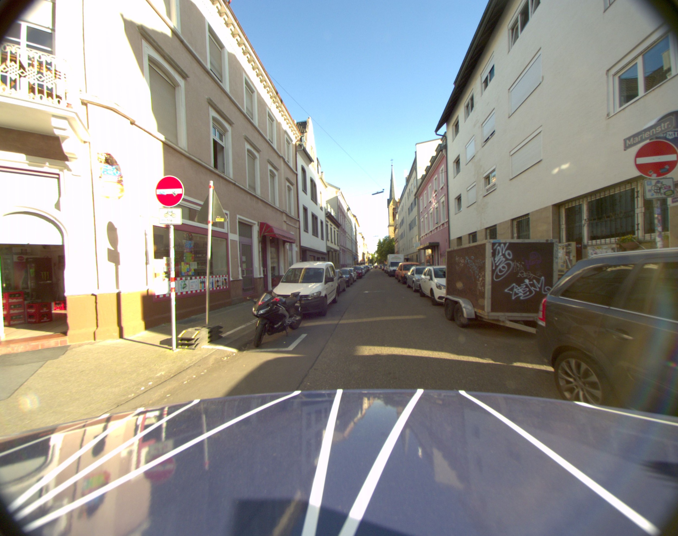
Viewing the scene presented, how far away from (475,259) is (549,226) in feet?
17.7

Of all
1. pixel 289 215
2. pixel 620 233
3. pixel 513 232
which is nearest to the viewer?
pixel 620 233

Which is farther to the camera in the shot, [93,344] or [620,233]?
[620,233]

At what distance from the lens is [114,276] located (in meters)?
5.28

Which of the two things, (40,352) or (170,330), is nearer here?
(40,352)

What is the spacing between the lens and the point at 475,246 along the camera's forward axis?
1556 cm

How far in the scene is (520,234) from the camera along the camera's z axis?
1068 cm

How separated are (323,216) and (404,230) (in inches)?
1082

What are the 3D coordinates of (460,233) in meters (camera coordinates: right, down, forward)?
(8.68, -2.70, 17.14)

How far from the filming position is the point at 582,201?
725cm

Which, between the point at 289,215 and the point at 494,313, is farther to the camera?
the point at 289,215

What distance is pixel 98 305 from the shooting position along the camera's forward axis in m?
5.08

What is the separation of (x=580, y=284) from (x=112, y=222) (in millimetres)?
8109

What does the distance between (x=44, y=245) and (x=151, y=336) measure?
2.74 meters

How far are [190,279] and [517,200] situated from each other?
42.7 ft

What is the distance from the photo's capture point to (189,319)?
7.34 metres

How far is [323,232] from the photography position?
27.2m

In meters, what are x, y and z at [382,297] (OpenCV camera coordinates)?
(2.29, 1.43, 12.90)

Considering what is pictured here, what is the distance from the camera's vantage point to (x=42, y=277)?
327 inches

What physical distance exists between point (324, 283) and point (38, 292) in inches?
389

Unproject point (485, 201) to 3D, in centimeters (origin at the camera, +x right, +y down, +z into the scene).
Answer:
(800, -378, 1308)

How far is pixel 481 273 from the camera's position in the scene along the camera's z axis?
16.5 feet

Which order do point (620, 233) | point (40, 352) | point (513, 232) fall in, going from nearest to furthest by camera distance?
point (40, 352), point (620, 233), point (513, 232)
